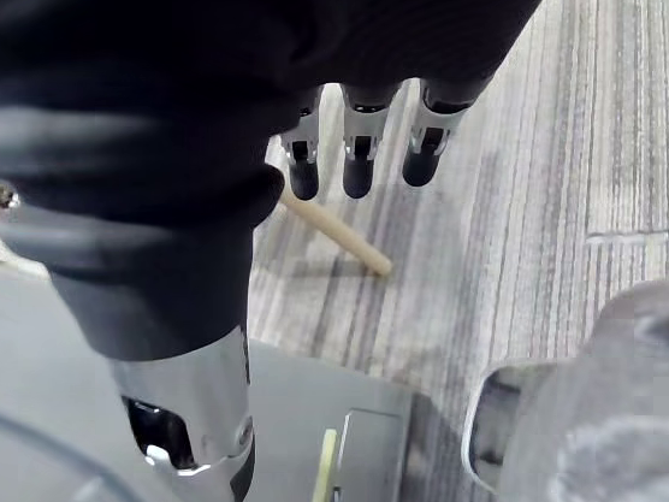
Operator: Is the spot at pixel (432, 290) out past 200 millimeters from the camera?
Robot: Yes
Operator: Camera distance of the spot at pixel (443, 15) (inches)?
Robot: About 2.4 inches
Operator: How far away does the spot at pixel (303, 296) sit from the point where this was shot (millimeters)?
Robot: About 625 millimeters
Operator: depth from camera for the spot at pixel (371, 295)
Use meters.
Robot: About 0.523 meters
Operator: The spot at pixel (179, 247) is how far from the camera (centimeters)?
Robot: About 4.8 centimeters
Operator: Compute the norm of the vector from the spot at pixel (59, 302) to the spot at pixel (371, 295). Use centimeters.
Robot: About 40.6 centimeters
